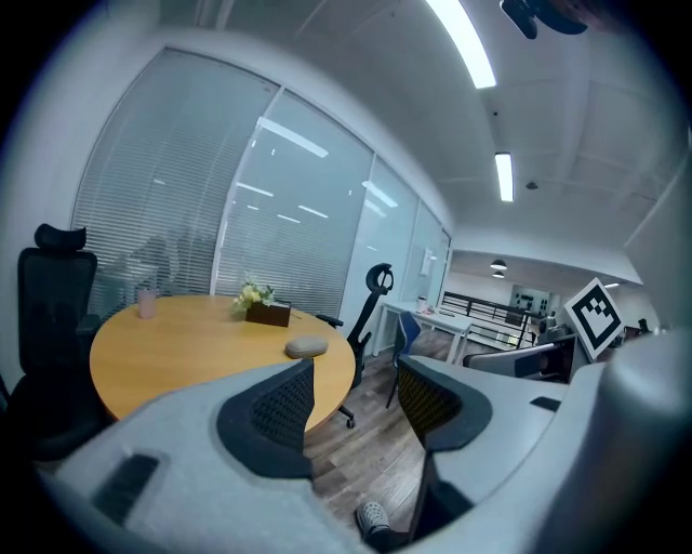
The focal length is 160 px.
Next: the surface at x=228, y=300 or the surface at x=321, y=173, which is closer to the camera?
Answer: the surface at x=228, y=300
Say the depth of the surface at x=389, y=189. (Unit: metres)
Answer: 1.75 metres
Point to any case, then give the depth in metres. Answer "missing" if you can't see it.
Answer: x=306, y=346, 0.51 metres
